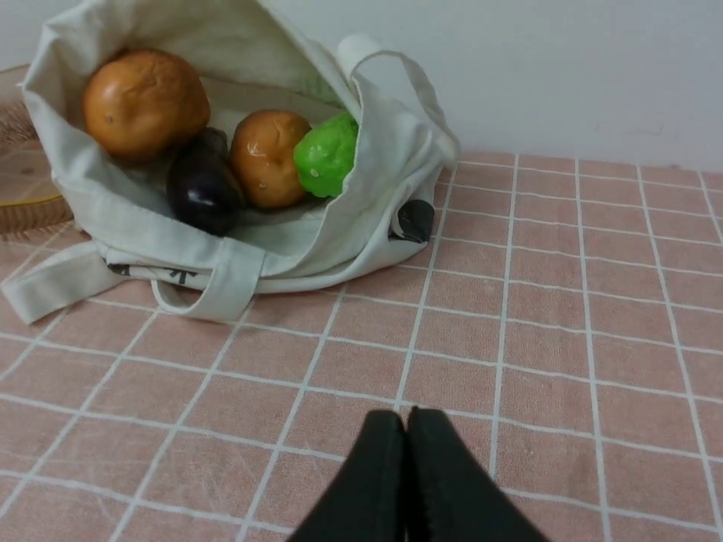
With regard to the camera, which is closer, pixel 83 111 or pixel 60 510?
pixel 60 510

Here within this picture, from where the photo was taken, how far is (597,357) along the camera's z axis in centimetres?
38.0

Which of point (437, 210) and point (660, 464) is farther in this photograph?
point (437, 210)

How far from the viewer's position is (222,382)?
1.142ft

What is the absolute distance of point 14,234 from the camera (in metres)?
0.447

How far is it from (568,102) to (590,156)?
55 mm

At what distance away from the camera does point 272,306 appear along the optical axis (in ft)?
1.303

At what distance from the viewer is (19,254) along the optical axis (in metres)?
0.429

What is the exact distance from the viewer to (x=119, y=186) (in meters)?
0.400

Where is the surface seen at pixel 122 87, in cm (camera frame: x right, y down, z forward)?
(-13.4, -10.3, 38.7)

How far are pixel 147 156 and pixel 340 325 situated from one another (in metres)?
0.156

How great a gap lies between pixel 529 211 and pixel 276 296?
210 millimetres

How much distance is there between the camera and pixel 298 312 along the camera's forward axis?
1.295 ft

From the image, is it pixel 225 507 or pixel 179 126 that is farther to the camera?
pixel 179 126

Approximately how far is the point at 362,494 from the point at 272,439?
0.813 ft

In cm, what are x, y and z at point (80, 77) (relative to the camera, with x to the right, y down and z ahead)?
(-16.2, -11.2, 39.8)

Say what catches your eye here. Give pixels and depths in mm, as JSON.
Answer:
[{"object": "bag", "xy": [370, 189], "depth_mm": 408}]

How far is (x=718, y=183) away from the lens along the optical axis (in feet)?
1.831
